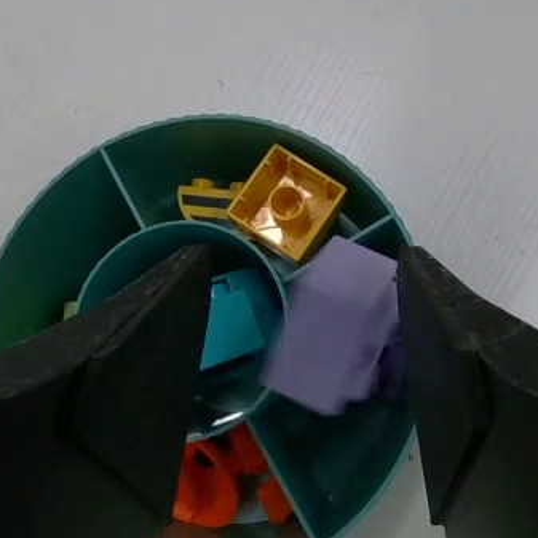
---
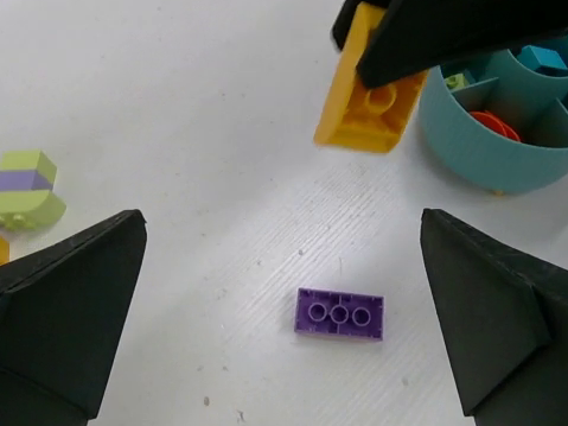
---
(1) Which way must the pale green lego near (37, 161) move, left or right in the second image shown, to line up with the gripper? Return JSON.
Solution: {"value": "right"}
